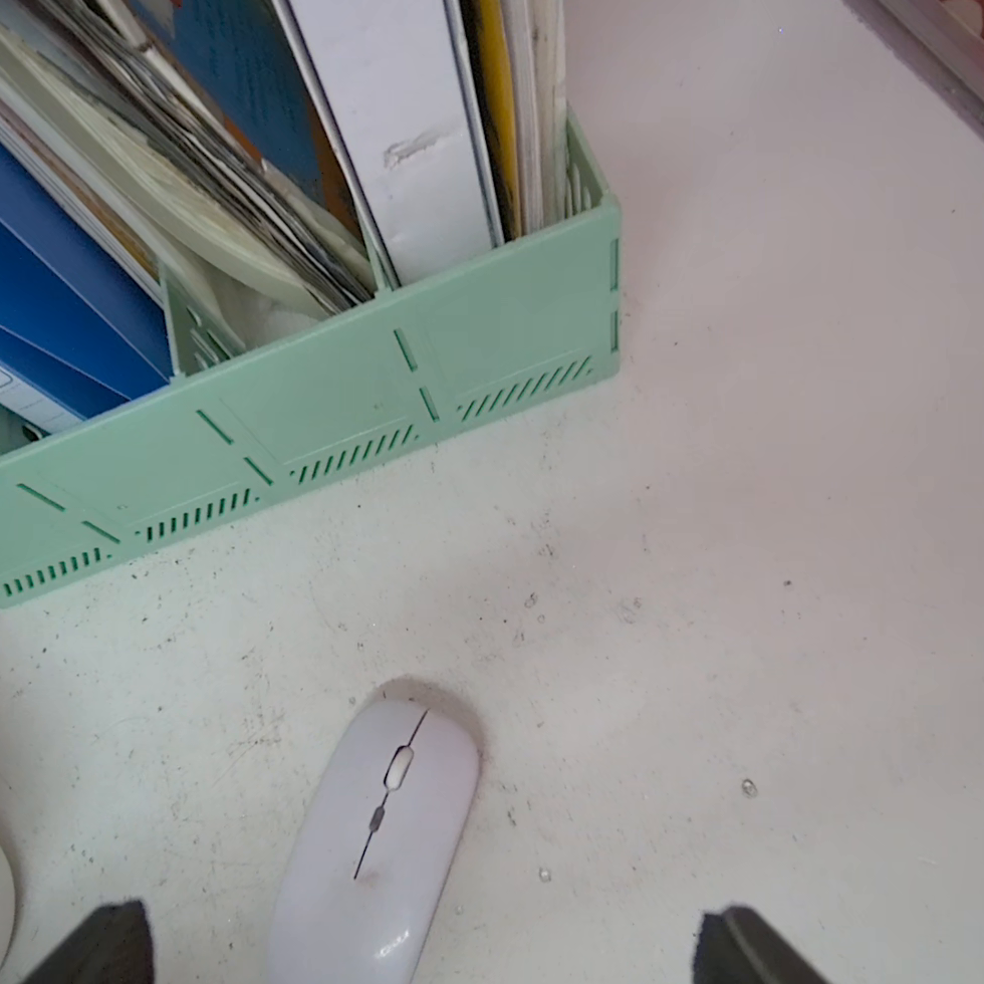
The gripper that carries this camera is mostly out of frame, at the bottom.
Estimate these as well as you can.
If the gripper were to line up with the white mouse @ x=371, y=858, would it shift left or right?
left
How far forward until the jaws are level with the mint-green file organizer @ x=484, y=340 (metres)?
0.209 m
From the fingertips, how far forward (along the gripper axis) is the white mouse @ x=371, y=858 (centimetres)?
10.9 cm
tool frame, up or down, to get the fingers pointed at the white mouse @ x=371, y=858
down
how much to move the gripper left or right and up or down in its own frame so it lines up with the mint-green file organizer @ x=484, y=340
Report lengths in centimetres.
1.7 cm right, 4.3 cm up
